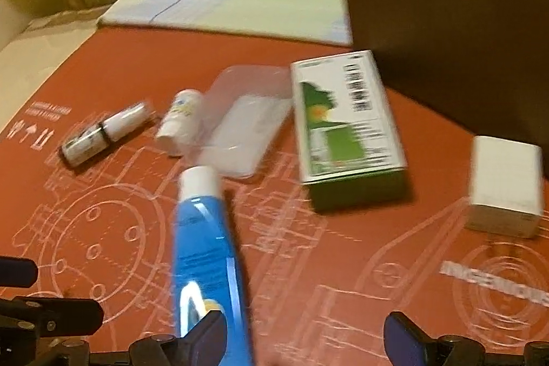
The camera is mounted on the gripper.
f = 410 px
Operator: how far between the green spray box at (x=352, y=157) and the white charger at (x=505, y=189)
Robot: 0.086 m
